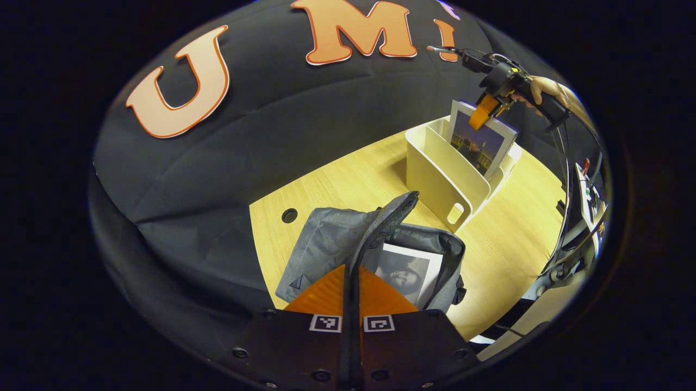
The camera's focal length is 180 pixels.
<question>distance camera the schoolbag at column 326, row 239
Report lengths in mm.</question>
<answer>Roughly 437 mm.</answer>
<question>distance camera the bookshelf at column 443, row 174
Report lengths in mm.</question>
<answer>Roughly 331 mm.</answer>
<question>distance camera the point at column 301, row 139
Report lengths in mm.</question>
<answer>Roughly 493 mm.</answer>
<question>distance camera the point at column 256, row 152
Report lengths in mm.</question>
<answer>Roughly 445 mm.</answer>
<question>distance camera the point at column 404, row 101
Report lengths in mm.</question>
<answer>Roughly 519 mm.</answer>
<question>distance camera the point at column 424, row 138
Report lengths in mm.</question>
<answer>Roughly 431 mm.</answer>
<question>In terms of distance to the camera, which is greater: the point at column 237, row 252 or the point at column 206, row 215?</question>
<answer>Looks like the point at column 237, row 252.</answer>
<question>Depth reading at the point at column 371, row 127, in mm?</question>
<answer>The point at column 371, row 127 sits about 580 mm away.</answer>
